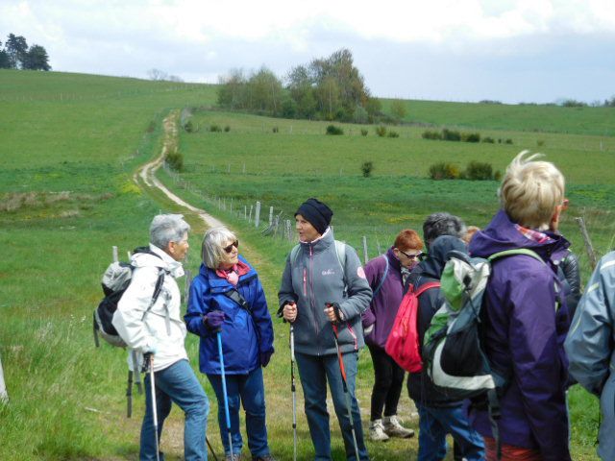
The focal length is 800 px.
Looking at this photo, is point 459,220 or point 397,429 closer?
point 459,220

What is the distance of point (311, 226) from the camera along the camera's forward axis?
605 cm

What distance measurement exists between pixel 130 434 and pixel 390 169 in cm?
6574

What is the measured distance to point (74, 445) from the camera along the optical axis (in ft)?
19.5

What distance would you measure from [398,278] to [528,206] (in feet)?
11.1

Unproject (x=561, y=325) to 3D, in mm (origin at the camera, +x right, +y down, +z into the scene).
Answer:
(1170, 436, 3703)

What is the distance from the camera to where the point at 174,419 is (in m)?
7.50

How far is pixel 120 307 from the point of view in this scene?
5.21 meters

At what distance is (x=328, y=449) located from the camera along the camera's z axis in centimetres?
616

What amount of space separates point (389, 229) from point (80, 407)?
93.0ft

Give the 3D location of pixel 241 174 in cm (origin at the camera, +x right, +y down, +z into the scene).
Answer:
(-533, -456, 6519)

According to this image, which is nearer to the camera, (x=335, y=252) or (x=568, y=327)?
(x=568, y=327)

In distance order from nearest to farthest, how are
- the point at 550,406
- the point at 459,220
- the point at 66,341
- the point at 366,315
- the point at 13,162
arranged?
the point at 550,406 < the point at 459,220 < the point at 366,315 < the point at 66,341 < the point at 13,162

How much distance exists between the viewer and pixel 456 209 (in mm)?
43844

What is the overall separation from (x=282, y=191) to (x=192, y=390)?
153ft

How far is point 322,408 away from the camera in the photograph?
20.2 feet

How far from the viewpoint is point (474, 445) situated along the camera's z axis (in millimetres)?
5168

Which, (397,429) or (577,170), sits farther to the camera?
(577,170)

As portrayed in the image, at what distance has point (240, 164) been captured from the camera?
7162 cm

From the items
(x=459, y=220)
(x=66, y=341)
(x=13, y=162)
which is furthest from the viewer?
(x=13, y=162)

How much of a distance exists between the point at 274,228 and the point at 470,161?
47567 mm

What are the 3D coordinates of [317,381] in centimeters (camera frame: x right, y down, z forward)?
(8, 117, 621)

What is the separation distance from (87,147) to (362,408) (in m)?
71.4
